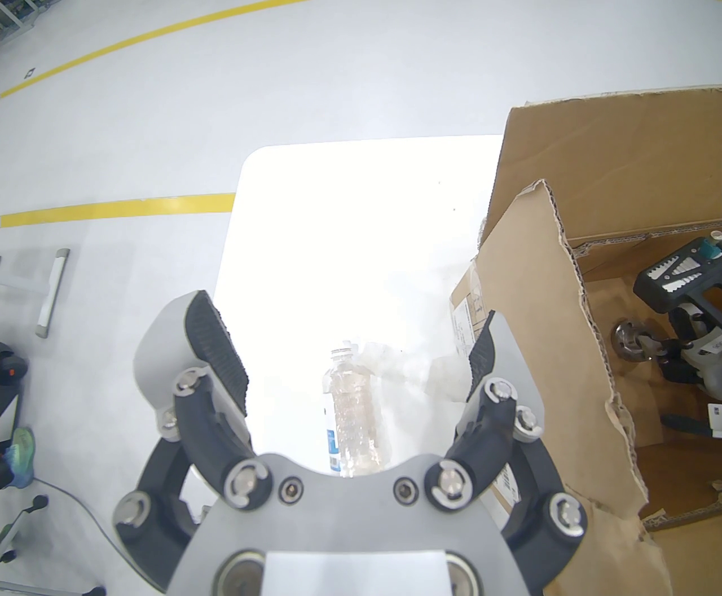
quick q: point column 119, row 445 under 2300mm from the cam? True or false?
true
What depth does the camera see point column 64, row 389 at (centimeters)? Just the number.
117.5
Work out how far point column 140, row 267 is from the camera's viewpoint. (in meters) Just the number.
1.250
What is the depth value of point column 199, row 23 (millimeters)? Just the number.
1623
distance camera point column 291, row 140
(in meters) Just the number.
1.267
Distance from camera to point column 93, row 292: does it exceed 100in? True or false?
false
